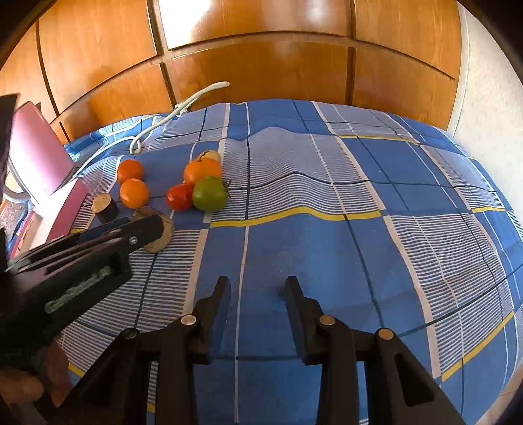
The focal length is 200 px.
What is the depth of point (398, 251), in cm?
13.8
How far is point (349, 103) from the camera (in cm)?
36.3
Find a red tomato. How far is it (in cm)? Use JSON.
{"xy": [178, 198], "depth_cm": 18.1}
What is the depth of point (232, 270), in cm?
14.6
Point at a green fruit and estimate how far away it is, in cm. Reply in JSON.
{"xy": [209, 192], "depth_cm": 17.2}
